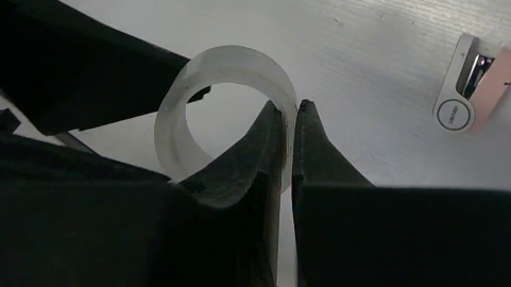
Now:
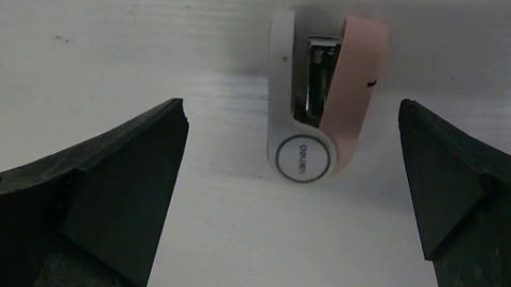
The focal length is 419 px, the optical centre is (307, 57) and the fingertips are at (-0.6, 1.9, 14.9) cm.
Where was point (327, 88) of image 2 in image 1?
[479, 80]
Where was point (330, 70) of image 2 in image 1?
[485, 71]
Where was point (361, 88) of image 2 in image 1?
[500, 85]
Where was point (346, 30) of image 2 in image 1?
[501, 52]
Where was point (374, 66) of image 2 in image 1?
out of view
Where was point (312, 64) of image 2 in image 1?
[476, 65]
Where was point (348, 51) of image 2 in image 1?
[498, 63]
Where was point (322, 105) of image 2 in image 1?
[474, 88]
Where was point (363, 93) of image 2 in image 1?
[500, 87]
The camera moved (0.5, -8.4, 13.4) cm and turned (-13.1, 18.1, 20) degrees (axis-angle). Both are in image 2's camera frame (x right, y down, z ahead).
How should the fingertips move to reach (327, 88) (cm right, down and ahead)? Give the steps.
In image 1: (479, 80)
Lens distortion: small
Without the rotation = (479, 80) rotated by (13.1, -18.1, -20) degrees = (324, -49)
Parallax in y = -49 − 88 = -137 px
Pixels from centre = -49 − 57 = -106 px
Depth = (focal length × move down − pixels from centre × move ahead) / parallax = (419 × (-8.4) − (-106) × 13.4) / (-137) = (-3519.6 − (-1420.4)) / (-137) = -2099.2 / (-137) = 15.3 cm
Right of the camera = (x − centre x) × depth / focal length = (327 − 307) × 15.3 / 419 = 0.7 cm
Down from the camera = (y − centre y) × depth / focal length = (88 − 57) × 15.3 / 419 = 1.1 cm
Offset = (right, down, depth) − fingertips = (0.7, 1.1, 15.3) − (-0.6, 1.9, 14.9) = (1.3, -0.8, 0.4) cm
Would closing now pinch that exact spot? maybe
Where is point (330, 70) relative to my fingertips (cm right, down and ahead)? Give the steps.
In image 1: (485, 71)
Lens distortion: small
Without the rotation = (485, 71) rotated by (13.1, -18.1, -20) degrees = (326, -59)
Parallax in y = -59 − 70 = -129 px
Pixels from centre = -59 − 57 = -116 px
Depth = (focal length × move down − pixels from centre × move ahead) / parallax = (419 × (-8.4) − (-116) × 13.4) / (-129) = (-3519.6 − (-1554.4)) / (-129) = -1965.2 / (-129) = 15.2 cm
Right of the camera = (x − centre x) × depth / focal length = (330 − 307) × 15.2 / 419 = 0.8 cm
Down from the camera = (y − centre y) × depth / focal length = (70 − 57) × 15.2 / 419 = 0.5 cm
Offset = (right, down, depth) − fingertips = (0.8, 0.5, 15.2) − (-0.6, 1.9, 14.9) = (1.4, -1.4, 0.3) cm
Would closing now pinch that exact spot? maybe
